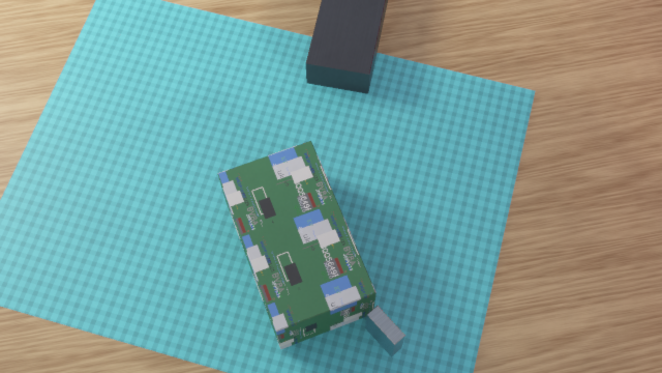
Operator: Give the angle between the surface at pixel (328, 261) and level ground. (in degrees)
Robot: 0
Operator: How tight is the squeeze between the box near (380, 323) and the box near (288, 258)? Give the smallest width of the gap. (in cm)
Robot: 0.6
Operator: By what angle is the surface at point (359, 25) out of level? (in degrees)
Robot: 0
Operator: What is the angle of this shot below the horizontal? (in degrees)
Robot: 66
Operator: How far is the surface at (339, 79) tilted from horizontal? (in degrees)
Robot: 90
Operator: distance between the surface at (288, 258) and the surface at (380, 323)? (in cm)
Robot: 11.0
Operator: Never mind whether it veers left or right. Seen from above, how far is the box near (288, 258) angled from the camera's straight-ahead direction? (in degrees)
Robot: 21
